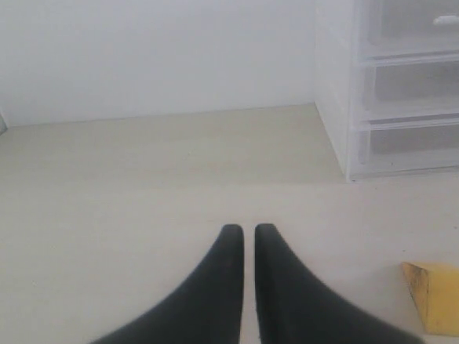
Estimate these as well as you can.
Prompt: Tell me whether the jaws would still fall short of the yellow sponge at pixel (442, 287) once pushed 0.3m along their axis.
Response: nope

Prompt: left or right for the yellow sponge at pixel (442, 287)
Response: right

